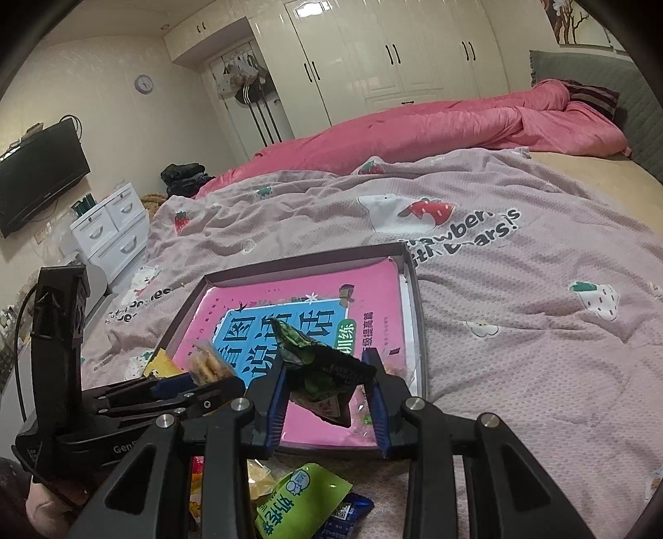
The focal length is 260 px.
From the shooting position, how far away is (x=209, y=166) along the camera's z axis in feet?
7.930

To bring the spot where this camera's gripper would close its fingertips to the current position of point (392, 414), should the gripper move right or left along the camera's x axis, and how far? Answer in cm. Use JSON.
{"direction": "right", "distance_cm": 2.0}

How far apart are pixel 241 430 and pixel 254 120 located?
11.474ft

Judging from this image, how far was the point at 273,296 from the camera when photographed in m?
0.324

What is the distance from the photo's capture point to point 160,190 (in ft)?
5.704

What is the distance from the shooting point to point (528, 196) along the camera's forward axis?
0.290m

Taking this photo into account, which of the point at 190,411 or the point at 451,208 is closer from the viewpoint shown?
the point at 190,411

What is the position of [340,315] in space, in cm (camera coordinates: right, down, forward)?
(1.3, 2.6, 26.5)

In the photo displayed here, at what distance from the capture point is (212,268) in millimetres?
433

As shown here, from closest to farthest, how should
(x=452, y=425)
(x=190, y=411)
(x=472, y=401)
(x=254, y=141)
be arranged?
1. (x=452, y=425)
2. (x=190, y=411)
3. (x=472, y=401)
4. (x=254, y=141)

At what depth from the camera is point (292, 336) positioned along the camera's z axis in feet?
0.344

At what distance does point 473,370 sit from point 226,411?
0.180m

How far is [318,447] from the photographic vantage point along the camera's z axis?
0.465 ft

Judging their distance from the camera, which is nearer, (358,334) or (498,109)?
(358,334)

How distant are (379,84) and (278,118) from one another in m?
1.377

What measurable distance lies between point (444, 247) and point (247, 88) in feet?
10.945

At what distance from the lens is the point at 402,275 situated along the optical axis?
272 millimetres

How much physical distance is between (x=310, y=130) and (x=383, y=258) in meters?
2.480

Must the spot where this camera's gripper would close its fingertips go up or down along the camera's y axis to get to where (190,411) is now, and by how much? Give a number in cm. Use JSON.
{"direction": "down", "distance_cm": 3.2}

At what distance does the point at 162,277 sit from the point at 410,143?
67.2 centimetres

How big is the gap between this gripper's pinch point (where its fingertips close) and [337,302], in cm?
15.4

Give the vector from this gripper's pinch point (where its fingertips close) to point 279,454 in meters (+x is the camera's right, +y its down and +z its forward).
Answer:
(-0.036, 0.080, 0.022)

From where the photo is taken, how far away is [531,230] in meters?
0.235

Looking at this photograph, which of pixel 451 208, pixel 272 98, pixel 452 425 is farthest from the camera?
pixel 272 98

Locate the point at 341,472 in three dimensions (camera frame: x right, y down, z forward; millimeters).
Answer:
(9, 128, 146)

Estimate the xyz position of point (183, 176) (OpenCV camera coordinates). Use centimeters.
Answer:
(-122.6, -96.1, 173.6)

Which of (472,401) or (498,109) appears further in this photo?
(498,109)
